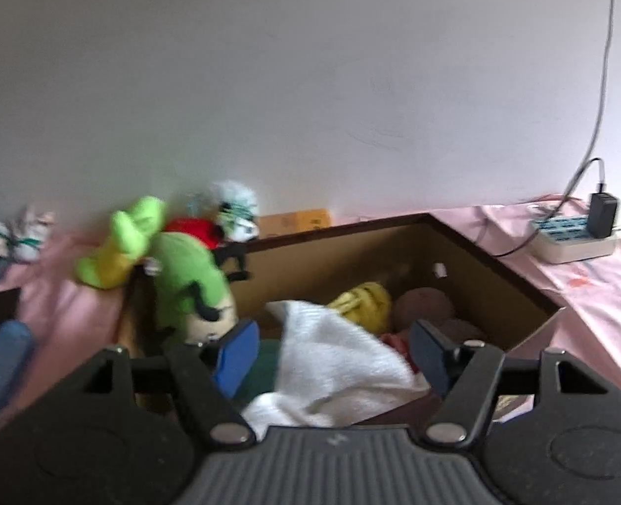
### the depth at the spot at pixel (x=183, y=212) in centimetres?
62 cm.

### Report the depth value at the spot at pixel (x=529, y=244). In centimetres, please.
50 cm.

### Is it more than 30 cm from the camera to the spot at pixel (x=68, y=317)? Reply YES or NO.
YES.

